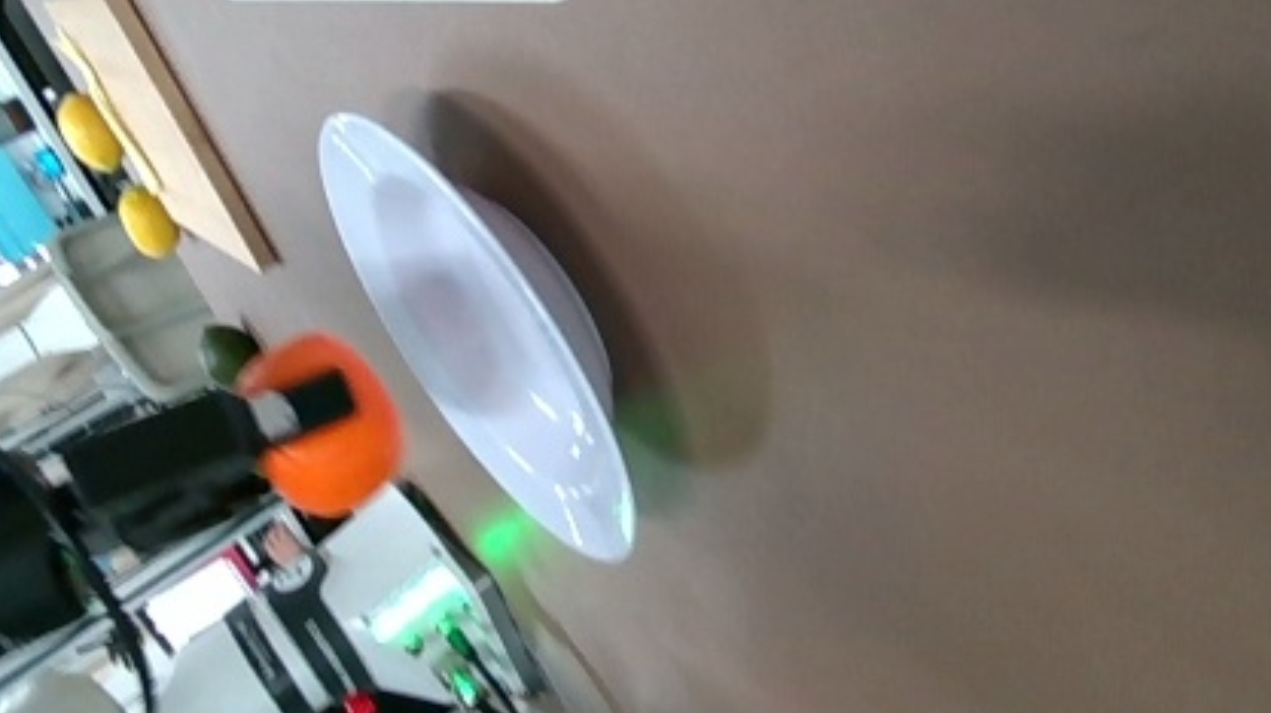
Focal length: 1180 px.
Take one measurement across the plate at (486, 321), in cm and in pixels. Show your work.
True span ≈ 19.9 cm
Edge pixels: (340, 116), (636, 530)
Span in the image = √((636 - 340)² + (530 - 116)²) = 509 px
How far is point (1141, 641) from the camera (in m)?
0.288
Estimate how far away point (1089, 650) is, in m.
0.309
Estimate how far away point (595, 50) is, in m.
0.348
